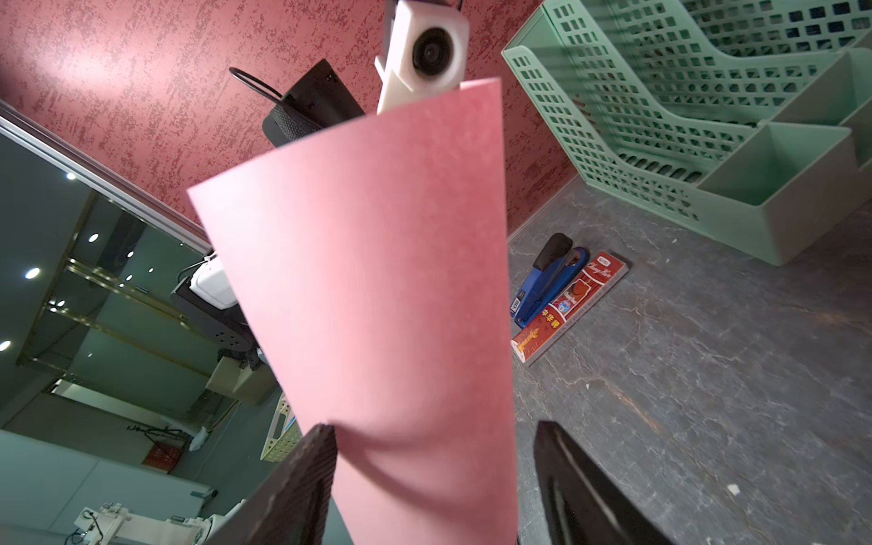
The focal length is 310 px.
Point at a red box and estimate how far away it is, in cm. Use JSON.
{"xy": [604, 271], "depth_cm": 43.8}
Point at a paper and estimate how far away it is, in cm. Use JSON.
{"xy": [355, 228], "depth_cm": 6.6}
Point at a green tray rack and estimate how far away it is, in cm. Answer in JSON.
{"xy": [758, 188], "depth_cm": 32.6}
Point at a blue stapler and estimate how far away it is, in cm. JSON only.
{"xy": [558, 264], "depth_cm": 48.1}
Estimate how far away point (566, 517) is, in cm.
7.4
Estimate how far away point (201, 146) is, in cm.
60.5
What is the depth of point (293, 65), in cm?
55.2
